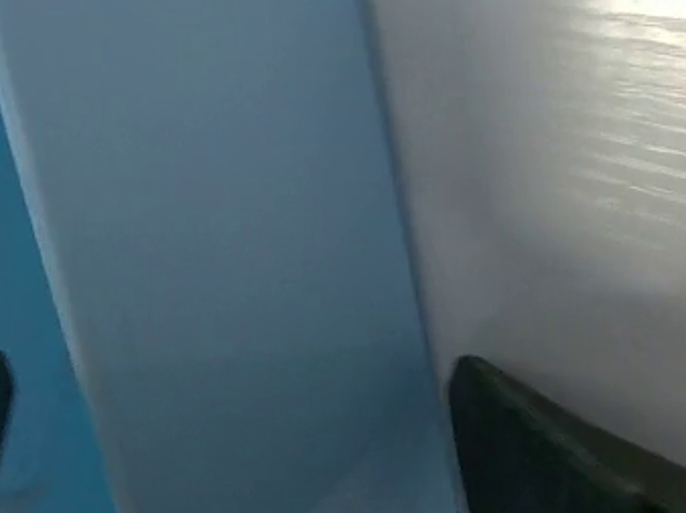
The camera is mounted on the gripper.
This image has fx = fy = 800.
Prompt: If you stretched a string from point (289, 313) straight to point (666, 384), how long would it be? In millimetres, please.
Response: 59 mm

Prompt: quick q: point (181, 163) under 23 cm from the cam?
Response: yes

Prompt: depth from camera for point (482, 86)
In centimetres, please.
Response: 13.4 cm

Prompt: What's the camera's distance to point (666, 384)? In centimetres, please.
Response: 12.5 cm

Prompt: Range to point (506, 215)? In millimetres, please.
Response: 137 mm

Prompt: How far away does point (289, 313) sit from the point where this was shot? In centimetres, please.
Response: 13.0 cm

